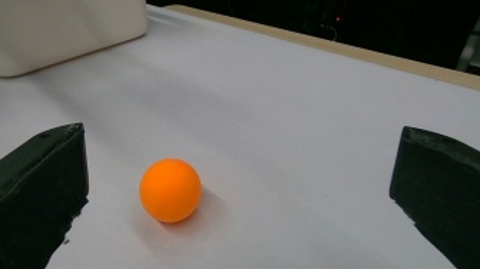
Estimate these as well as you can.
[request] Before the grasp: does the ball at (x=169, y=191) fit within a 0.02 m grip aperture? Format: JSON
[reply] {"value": false}
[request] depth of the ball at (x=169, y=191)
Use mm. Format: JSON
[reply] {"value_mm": 185}
